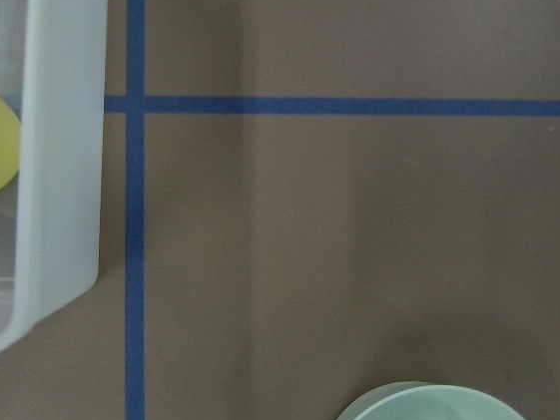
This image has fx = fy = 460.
What's the 3D distance the spot at pixel (257, 419) to the spot at pixel (380, 373) in cm? Digits only.
Answer:
6.9
What's the 3D distance the spot at pixel (551, 114) to the spot at pixel (405, 78) in cm? Digits only.
Answer:
8.7
What's the 3D distance the spot at pixel (344, 402) to the spot at pixel (108, 213) in cm? Digits only.
Answer:
15.8
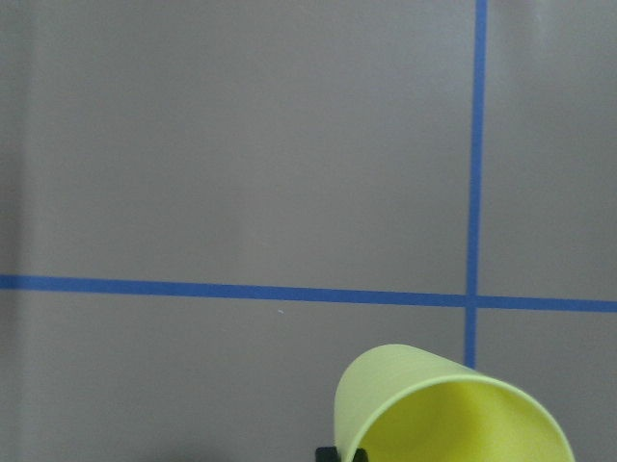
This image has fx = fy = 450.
What's the 3D distance the spot at pixel (174, 390) to the spot at pixel (130, 143) in cm? Digits only.
Answer:
19.5
What's the 3D distance the spot at pixel (442, 108) to the spot at pixel (206, 320) in cm? Digits only.
Answer:
26.3
What's the 3D distance the spot at pixel (576, 125) to the spot at pixel (109, 334) in cm? Digits only.
Answer:
43.1
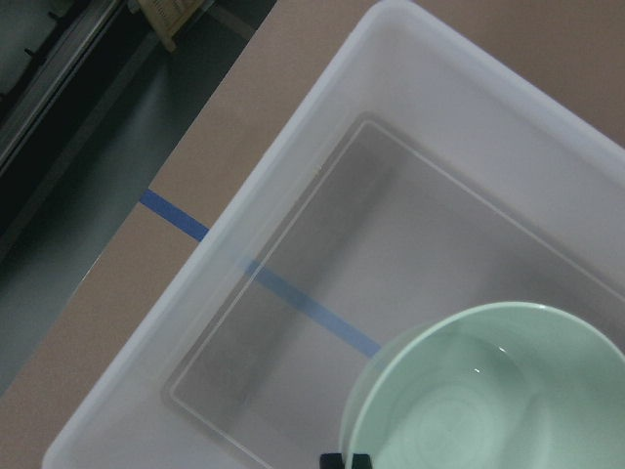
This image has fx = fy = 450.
What's the 3D distance the spot at pixel (116, 237) to the spot at pixel (316, 407) in cm? Digits only.
Answer:
15.8
What's the 3D distance the spot at pixel (256, 394) to the spot at pixel (504, 256) in cm? Digits only.
Answer:
17.0
What's the 3D distance the spot at pixel (141, 237) to the spot at pixel (529, 374) in cm? Digits only.
Answer:
22.6
